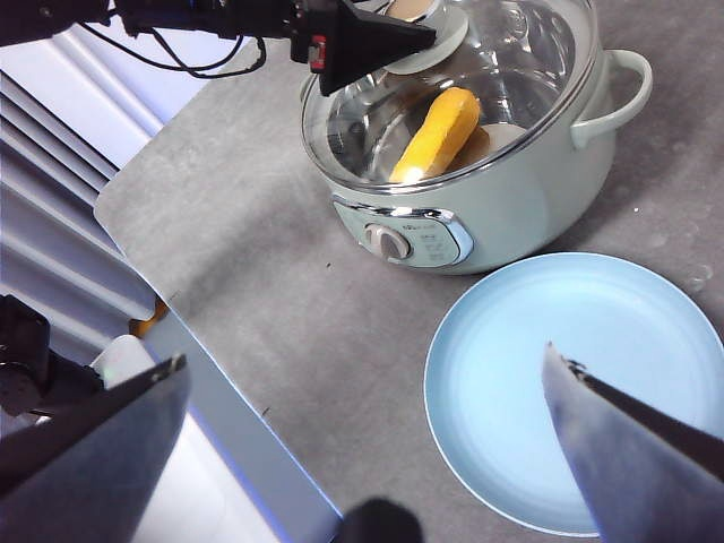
[request] Give me the range from the camera to the corn @ (x=440, y=135). Give it in cm.
[reply] around 44 cm
[request] Work out how far the point at (x=694, y=378) is from the camera's viewpoint. Give it in cm.
[reply] around 34 cm
[request] For my depth test, please say which of the point at (x=697, y=306) and the point at (x=480, y=326) is the farther object.
[reply] the point at (x=480, y=326)
[request] How much is the distance from the corn @ (x=440, y=135) to the point at (x=694, y=378) (cm)?
[reply] around 26 cm
[request] Tell me how far into the scene the point at (x=18, y=195) sits, measured from the camera. Give it in cm.
[reply] around 136 cm
[request] What depth does the camera see the point at (x=595, y=94) at (cm)?
[reply] around 34 cm
